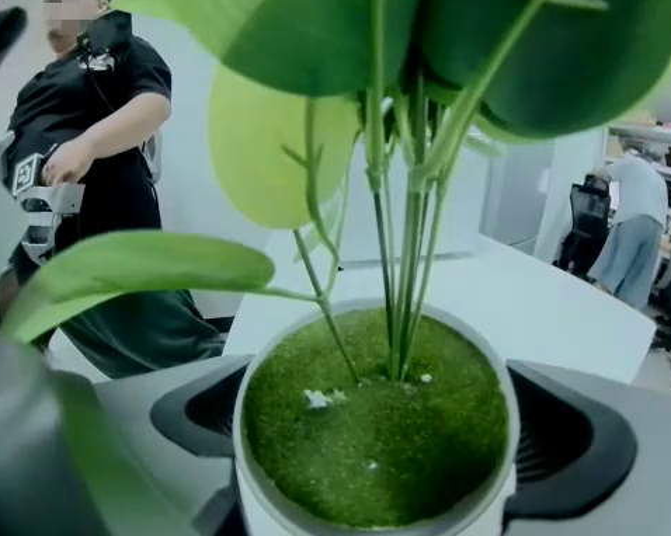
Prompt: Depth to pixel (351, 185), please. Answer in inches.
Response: Estimated at 12.5 inches.

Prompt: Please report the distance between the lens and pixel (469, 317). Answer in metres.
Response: It's roughly 0.227 metres from the lens.

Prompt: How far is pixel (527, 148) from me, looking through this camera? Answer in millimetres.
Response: Around 470 millimetres.

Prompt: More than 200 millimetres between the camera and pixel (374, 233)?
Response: Yep.

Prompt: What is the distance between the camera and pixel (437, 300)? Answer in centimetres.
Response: It's about 26.8 centimetres away.

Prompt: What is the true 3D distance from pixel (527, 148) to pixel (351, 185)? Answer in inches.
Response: About 27.4 inches, straight-line.

